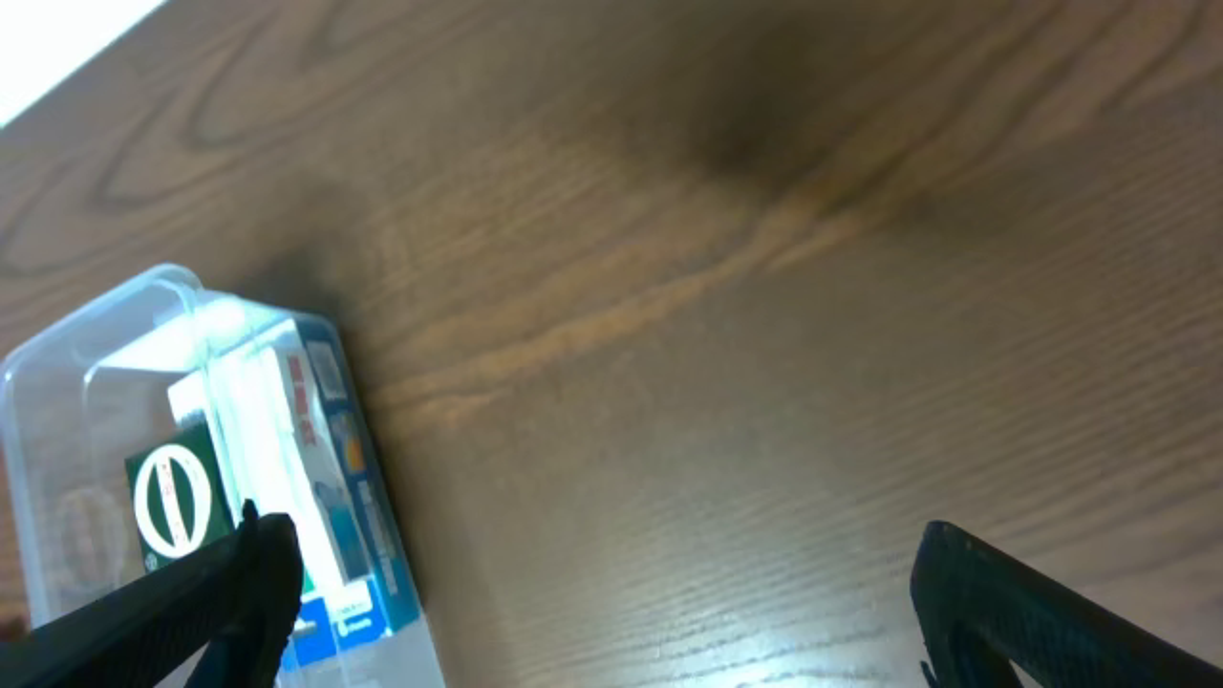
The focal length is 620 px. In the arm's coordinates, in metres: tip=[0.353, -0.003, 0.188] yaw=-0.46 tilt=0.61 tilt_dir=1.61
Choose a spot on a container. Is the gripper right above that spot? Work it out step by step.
Container: at (138, 369)
Where the gripper would land: (745, 459)
Offset right in the picture ≈ -0.315 m
Offset up in the picture ≈ 0.039 m
Picture right, in the arm's axes = (cos(yaw), sin(yaw)) = (cos(-0.46), sin(-0.46)) = (0.896, -0.444)
Picture up, in the arm's axes = (-sin(yaw), cos(yaw)) = (0.444, 0.896)
Move = offset right * picture right + offset up * picture up = -0.315 * (0.896, -0.444) + 0.039 * (0.444, 0.896) = (-0.265, 0.175) m
Goal = tip + move = (0.353, -0.003) + (-0.265, 0.175) = (0.088, 0.172) m
Length of the move = sqrt((-0.265)^2 + 0.175^2) = 0.318 m
Lined up (within 0.02 m)? 0.318 >= 0.02, so no
